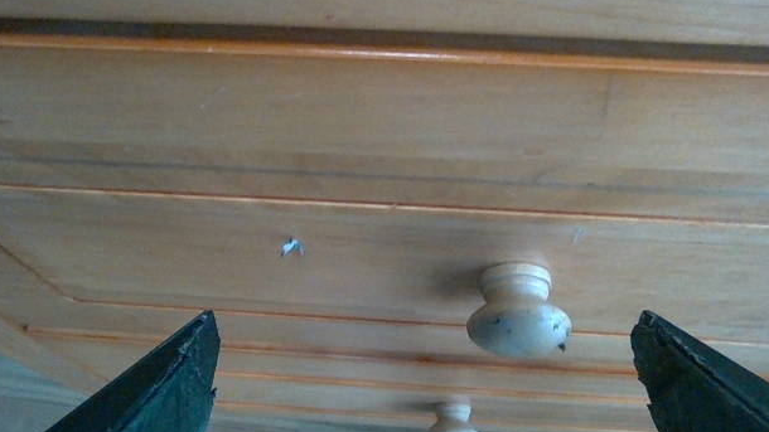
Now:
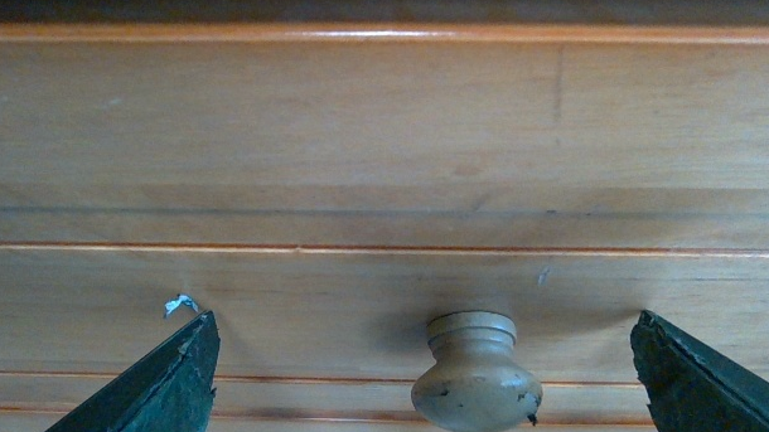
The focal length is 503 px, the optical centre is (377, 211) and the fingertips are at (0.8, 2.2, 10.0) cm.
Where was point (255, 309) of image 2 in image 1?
[347, 253]
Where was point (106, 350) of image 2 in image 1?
[213, 286]
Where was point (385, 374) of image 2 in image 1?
[434, 318]
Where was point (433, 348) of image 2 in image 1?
[484, 290]
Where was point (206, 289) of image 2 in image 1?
[313, 235]
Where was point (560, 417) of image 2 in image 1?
[575, 365]
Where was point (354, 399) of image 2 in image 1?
[403, 341]
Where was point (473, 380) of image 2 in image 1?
[520, 312]
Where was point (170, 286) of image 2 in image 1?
[285, 232]
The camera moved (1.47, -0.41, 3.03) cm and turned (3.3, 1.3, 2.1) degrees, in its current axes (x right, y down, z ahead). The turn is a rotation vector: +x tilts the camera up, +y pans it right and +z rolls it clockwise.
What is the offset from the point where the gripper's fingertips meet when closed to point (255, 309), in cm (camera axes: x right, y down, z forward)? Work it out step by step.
Same point in image 1: (347, 253)
Lens distortion: small
With the camera's turn undone = (347, 253) rotated by (-3.3, -1.3, -2.1) degrees = (337, 284)
Disparity in x = 337 − 255 = 82 px
Pixels from centre = 337 − 377 = -40 px
Depth = (focal length × move right − pixels from centre × move ahead) / disparity = (503 × 1.47 − (-40) × 3.03) / 82 = (739.41 − (-121.2)) / 82 = 860.61 / 82 = 10.5 cm
Right of the camera = (x − centre x) × depth / focal length = (255 − 377) × 10.5 / 503 = -2.5 cm
Down from the camera = (y − centre y) × depth / focal length = (309 − 211) × 10.5 / 503 = 2.0 cm
From the fingertips = (right, down, depth) − fingertips = (-2.5, 2.0, 10.5) − (0.8, 2.2, 10.0) = (-3.3, -0.2, 0.5) cm
Between the fingers? maybe
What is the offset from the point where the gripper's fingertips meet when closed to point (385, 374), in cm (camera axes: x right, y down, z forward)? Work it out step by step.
Same point in image 1: (434, 318)
Lens distortion: small
With the camera's turn undone = (434, 318) rotated by (-3.3, -1.3, -2.1) degrees = (428, 346)
Disparity in x = 428 − 385 = 43 px
Pixels from centre = 428 − 377 = 51 px
Depth = (focal length × move right − pixels from centre × move ahead) / disparity = (503 × 1.47 − 51 × 3.03) / 43 = (739.41 − 154.53) / 43 = 584.88 / 43 = 13.6 cm
Right of the camera = (x − centre x) × depth / focal length = (385 − 377) × 13.6 / 503 = 0.2 cm
Down from the camera = (y − centre y) × depth / focal length = (374 − 211) × 13.6 / 503 = 4.4 cm
From the fingertips = (right, down, depth) − fingertips = (0.2, 4.4, 13.6) − (0.8, 2.2, 10.0) = (-0.6, 2.2, 3.6) cm
Between the fingers? no
